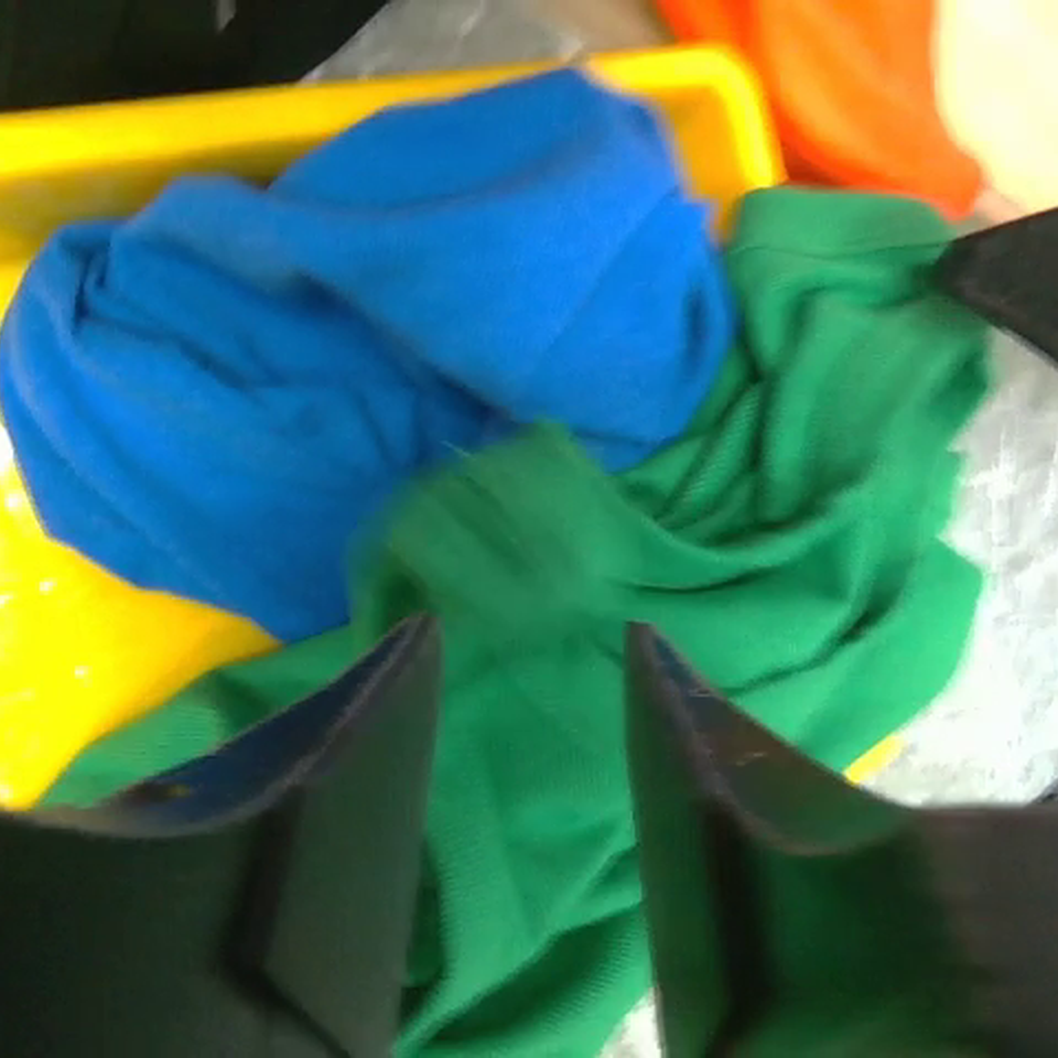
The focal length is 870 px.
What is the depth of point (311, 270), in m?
0.192
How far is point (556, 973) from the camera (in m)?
0.224
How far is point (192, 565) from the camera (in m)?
0.239
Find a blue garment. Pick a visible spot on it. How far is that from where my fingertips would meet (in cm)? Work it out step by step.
Where the fingertips would meet: at (531, 637), depth ~ 14.9 cm
Blue garment: at (239, 362), depth ~ 23.0 cm
Forward = object depth - fingertip depth = 23.0 - 14.9 = 8.1 cm
Right of the fingertips ~ -8.2 cm
Down from the fingertips ~ -6.4 cm
Straight-line distance = sqrt(forward**2 + right**2 + down**2) = sqrt(8.1**2 + (-8.2)**2 + (-6.4)**2) = 13.2 cm
